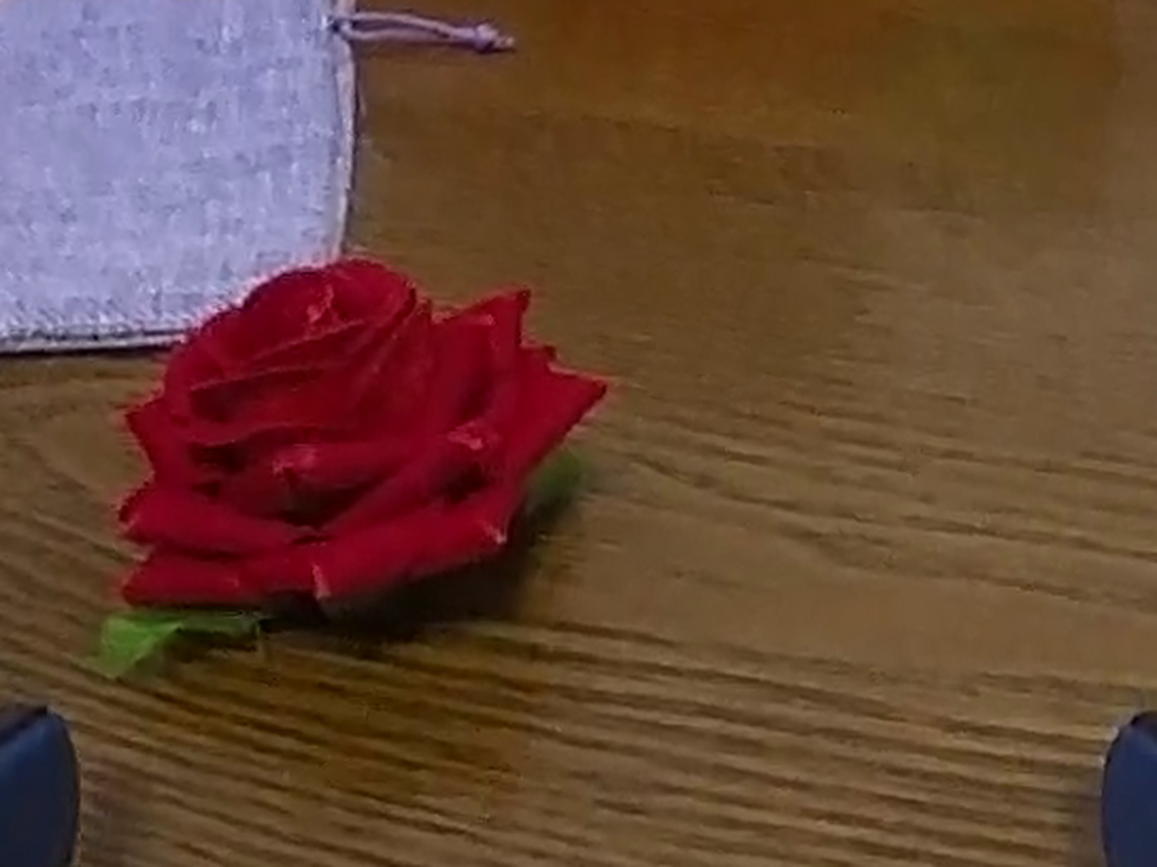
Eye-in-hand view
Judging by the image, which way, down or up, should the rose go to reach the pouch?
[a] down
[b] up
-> b
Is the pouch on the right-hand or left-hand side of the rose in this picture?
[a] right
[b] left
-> b
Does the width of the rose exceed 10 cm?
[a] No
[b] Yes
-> a
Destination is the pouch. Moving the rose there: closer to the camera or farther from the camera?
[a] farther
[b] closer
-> a
